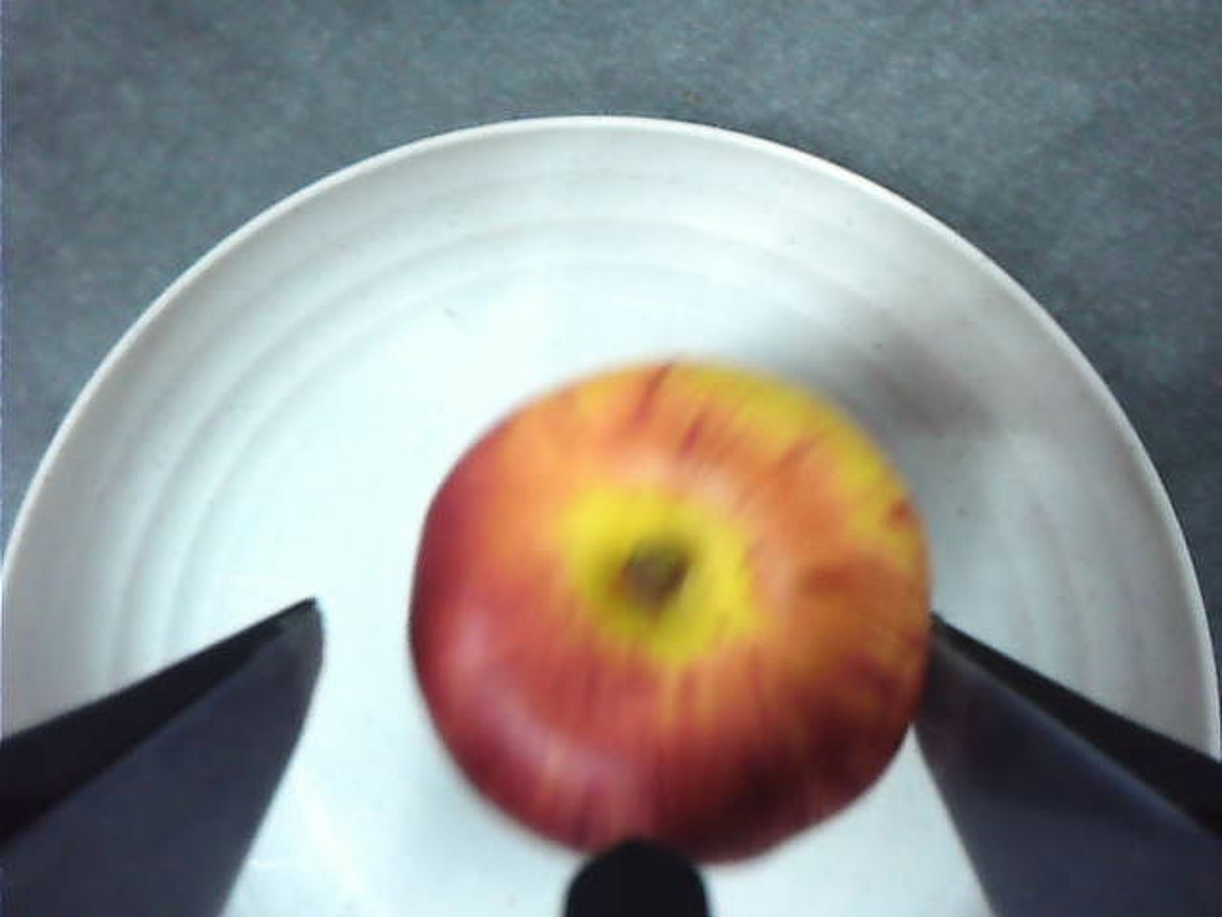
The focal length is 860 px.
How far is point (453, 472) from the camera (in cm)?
10.7
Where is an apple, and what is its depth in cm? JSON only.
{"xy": [669, 629], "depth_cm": 9.7}
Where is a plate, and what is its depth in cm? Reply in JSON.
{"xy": [249, 463], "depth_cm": 16.6}
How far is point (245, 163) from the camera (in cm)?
18.2
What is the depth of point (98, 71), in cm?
18.7
